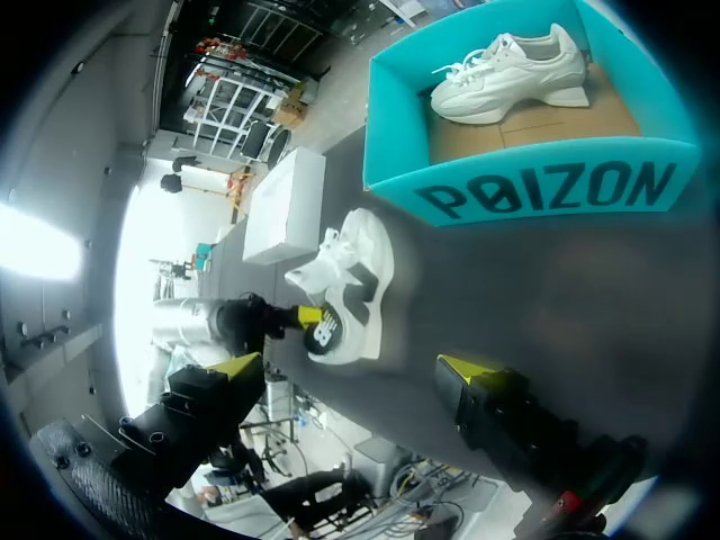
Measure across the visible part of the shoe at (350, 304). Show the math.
True size: about 23.4 cm
Endpoints: (330, 232), (366, 356)
Size in pixels = sqrt((366 - 330)^2 + (356 - 232)^2) = 129 px
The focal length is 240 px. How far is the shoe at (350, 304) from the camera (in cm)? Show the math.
Distance = focal length * true size / size in pixels = 240 * 23.4 / 129 = 43.5 cm
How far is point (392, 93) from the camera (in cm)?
30.6
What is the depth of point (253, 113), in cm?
323.5
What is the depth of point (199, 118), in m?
2.753
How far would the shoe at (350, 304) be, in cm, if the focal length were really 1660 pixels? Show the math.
Distance = focal length * true size / size in pixels = 1660 * 23.4 / 129 = 301.1 cm
